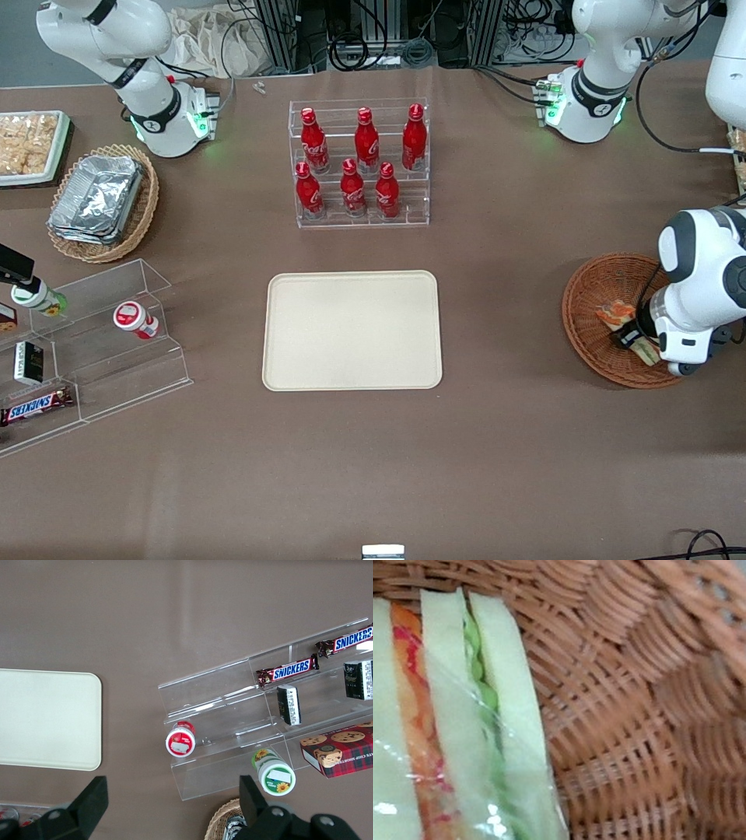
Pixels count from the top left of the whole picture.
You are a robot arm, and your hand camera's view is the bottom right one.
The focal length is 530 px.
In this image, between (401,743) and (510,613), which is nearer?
(401,743)

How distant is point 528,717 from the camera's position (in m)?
0.146

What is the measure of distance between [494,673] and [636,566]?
0.159 ft

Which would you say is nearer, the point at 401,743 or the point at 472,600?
the point at 401,743

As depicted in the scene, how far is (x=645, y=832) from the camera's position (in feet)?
0.644

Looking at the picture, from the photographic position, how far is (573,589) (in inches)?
6.72

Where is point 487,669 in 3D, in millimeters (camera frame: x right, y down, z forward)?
(-20, -8, 150)

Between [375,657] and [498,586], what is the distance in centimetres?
5.6

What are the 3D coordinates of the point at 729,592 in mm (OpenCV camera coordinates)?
(44, -28, 140)

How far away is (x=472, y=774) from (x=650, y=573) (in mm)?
70

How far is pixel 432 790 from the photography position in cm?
12.8

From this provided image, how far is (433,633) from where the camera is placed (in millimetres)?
152

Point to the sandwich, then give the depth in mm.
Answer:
(458, 833), 126 mm

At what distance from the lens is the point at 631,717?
0.622 ft

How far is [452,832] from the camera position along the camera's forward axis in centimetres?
12.5

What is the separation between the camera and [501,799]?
133 millimetres

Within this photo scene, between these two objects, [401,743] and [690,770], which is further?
[690,770]

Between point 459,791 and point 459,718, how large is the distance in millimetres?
19
